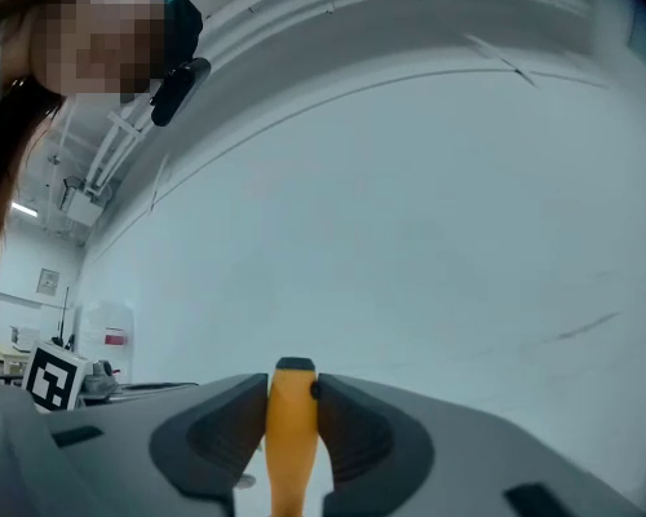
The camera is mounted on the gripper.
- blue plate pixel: not in frame
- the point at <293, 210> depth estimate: 635 mm
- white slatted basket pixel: no white slatted basket visible
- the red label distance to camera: 643 mm
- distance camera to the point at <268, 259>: 601 mm
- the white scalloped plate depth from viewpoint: not in frame
